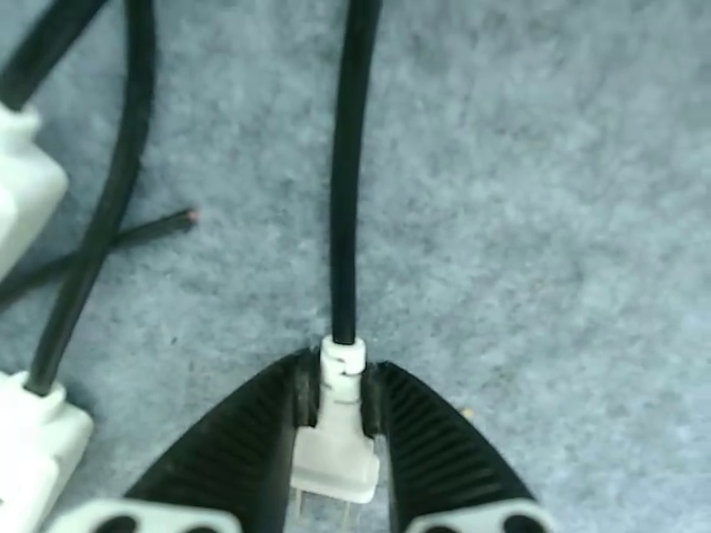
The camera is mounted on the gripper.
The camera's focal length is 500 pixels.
<question>Tell me the distance between the camera and pixel (583,515). Reply in plain English.</question>
<answer>Pixel (583,515) sits 121 mm from the camera.</answer>
<question>Tell me the distance between the camera and the plug located at (333,455). Reply in plain English.</question>
<answer>The plug located at (333,455) sits 111 mm from the camera.</answer>
<question>Tell me the distance between the camera and pixel (457,270). Reply in plain English.</question>
<answer>Pixel (457,270) sits 94 mm from the camera.</answer>
<question>Tell me the distance between the camera and pixel (554,48). Reply in plain English.</question>
<answer>Pixel (554,48) sits 77 mm from the camera.</answer>
